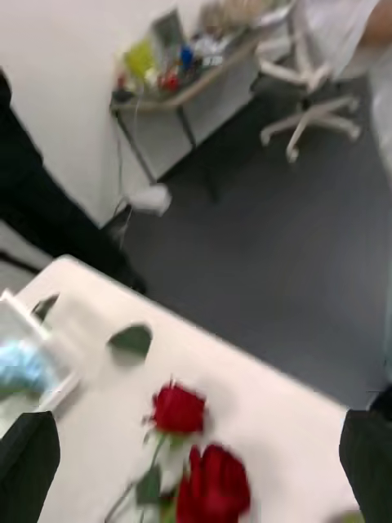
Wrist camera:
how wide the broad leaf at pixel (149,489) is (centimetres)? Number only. 2.9
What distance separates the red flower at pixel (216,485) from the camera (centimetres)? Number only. 34.1
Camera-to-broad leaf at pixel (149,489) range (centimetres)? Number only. 39.0
